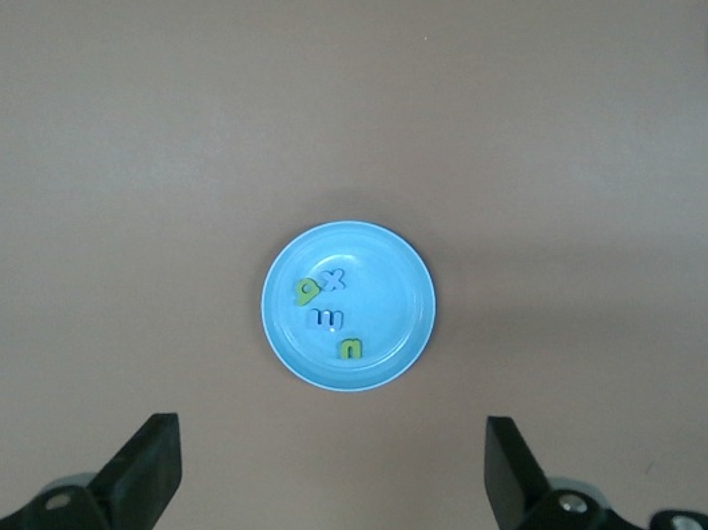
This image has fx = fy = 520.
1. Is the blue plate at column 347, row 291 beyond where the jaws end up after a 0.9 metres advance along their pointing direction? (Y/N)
N
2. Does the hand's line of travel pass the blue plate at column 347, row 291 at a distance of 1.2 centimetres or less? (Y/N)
N
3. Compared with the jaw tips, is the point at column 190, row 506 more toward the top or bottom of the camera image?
bottom
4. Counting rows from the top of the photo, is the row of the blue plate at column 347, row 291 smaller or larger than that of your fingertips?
smaller
